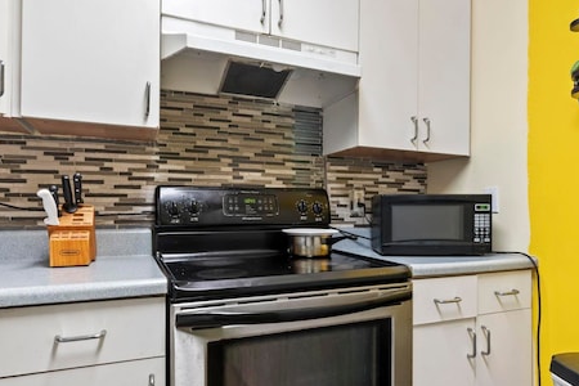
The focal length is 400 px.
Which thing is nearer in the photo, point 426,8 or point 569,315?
point 569,315

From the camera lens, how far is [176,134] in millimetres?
1768

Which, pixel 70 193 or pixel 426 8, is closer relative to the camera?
pixel 70 193

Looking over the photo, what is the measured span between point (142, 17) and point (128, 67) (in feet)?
0.60

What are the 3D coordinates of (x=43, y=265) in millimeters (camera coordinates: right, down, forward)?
(-830, 248, 1362)

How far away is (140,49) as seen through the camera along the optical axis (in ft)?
4.66

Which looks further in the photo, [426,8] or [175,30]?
[426,8]

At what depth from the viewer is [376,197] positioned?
1.79 metres

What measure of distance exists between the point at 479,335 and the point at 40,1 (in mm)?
1912

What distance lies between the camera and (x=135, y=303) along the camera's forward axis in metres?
1.06

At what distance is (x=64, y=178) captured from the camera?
135 centimetres

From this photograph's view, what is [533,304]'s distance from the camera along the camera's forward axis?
1614 millimetres

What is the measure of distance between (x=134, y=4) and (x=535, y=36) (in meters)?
1.61

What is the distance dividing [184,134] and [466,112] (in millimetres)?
1354

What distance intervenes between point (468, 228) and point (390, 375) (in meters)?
0.71

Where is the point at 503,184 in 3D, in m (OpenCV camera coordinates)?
(0.99, -0.04, 1.82)

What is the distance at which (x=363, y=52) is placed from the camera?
5.80 ft

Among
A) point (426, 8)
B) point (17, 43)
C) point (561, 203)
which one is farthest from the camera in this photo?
point (426, 8)

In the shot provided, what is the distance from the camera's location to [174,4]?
1.47 metres

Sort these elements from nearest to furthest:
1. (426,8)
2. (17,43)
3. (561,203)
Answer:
(17,43) < (561,203) < (426,8)

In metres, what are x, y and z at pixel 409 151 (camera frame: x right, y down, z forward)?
(0.57, -0.19, 1.88)

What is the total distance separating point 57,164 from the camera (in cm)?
159

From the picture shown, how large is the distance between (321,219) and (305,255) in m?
0.27
